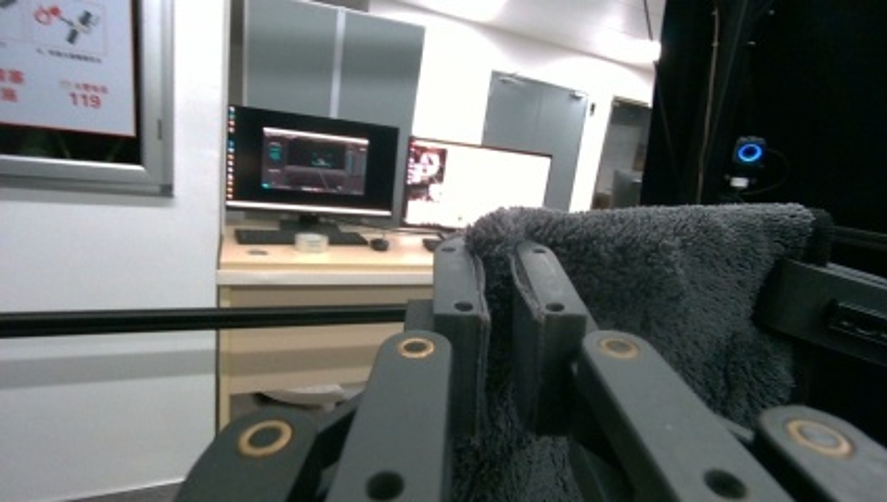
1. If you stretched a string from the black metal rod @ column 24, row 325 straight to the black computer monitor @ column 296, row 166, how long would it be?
94.8 cm
